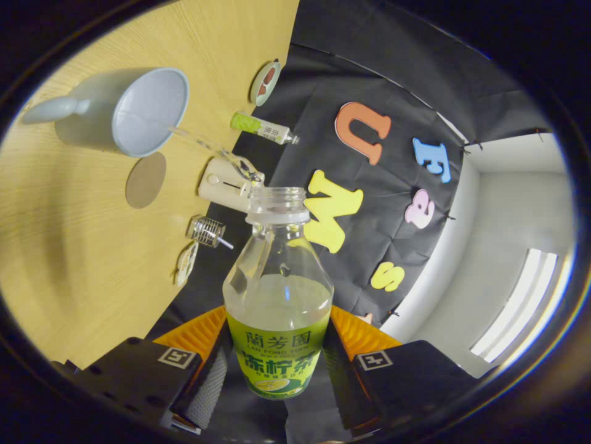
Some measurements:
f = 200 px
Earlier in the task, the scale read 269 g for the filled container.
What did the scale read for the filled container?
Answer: 269 g
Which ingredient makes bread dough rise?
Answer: Yeast
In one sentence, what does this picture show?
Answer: It shows a gripper holding an open drink bottle near a wooden table, with a black backdrop decorated with colourful letters.
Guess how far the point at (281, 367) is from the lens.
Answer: 0.083 metres
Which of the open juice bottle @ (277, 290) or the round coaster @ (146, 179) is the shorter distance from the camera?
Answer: the open juice bottle
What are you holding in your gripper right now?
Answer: I'm holding an open clear bottle with a green and yellow label.
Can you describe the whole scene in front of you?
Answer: A gripper holds an open, clear bottle with a green and yellow label, with a light wooden table to the left. On the table are a pale blue-grey cup with a handle, a round brown disc, a green and white tube and a few other small items. Behind it is a black cloth with colourful letters on it, and a bright white light shows at the right.
